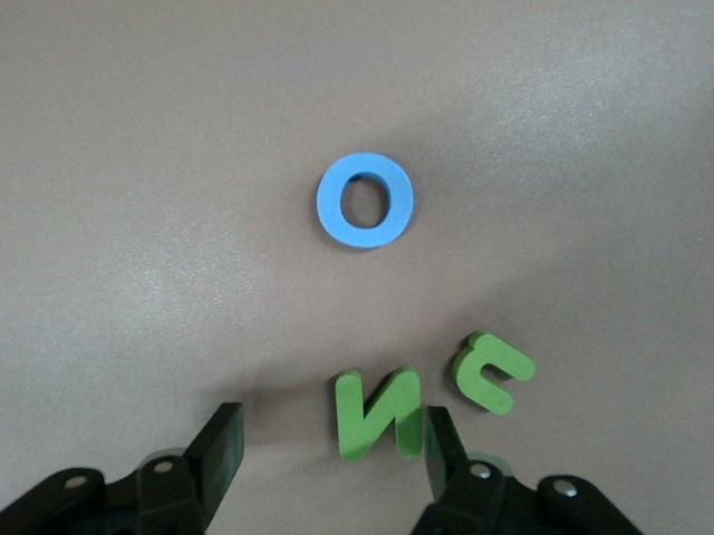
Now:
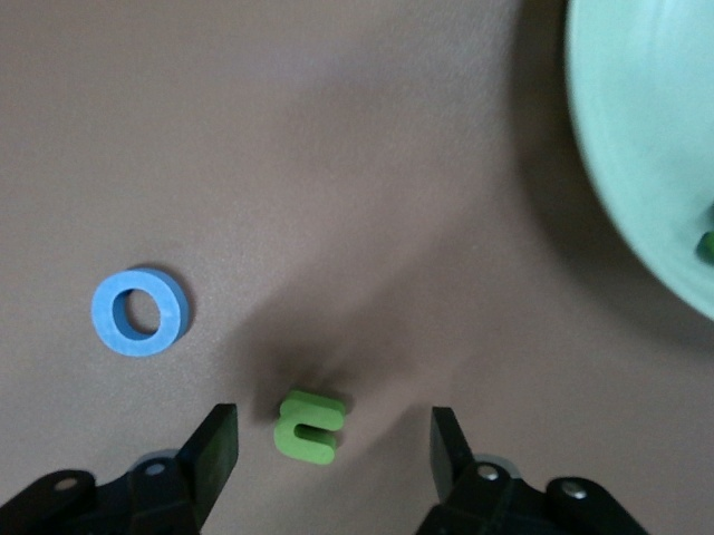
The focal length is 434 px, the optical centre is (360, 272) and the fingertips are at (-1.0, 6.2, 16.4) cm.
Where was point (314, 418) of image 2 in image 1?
[505, 361]
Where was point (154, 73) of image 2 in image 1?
out of view
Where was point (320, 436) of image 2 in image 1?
[502, 383]
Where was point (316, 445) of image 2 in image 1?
[496, 391]
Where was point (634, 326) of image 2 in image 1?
out of view
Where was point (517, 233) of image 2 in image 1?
out of view
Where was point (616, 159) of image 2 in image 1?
out of view
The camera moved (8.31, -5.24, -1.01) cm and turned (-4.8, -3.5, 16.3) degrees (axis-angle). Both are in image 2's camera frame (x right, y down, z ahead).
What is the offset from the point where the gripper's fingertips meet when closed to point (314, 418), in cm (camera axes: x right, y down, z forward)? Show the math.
In image 1: (505, 361)
Lens distortion: small
Corrected for the turn = (505, 361) rotated by (4.8, 3.5, -16.3) degrees = (548, 277)
Parallax in x = 548 - 314 = 234 px
Pixels from centre = 548 - 360 = 188 px
Depth = (focal length × move right - pixels from centre × move ahead) / parallax = (434 × 8.31 - 188 × (-1.01)) / 234 = (3606.54 - (-189.88)) / 234 = 3796.42 / 234 = 16.2 cm
Right of the camera = (x - centre x) × depth / focal length = (314 - 360) × 16.2 / 434 = -1.7 cm
Down from the camera = (y - centre y) × depth / focal length = (418 - 272) × 16.2 / 434 = 5.4 cm
Offset = (right, down, depth) - fingertips = (-1.7, 5.4, 16.2) - (-1.0, 6.2, 16.4) = (-0.7, -0.8, -0.2) cm
Between the fingers? yes
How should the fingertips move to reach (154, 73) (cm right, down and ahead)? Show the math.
In image 1: out of view, so can't triangulate
Estimated depth ≈ 14.9 cm
Right of the camera = (x - centre x) × depth / focal length = (154 - 360) × 14.9 / 434 = -7.1 cm
Down from the camera = (y - centre y) × depth / focal length = (73 - 272) × 14.9 / 434 = -6.8 cm
Offset = (right, down, depth) - fingertips = (-7.1, -6.8, 14.9) - (-1.0, 6.2, 16.4) = (-6.1, -13.0, -1.5) cm
Between the fingers? no
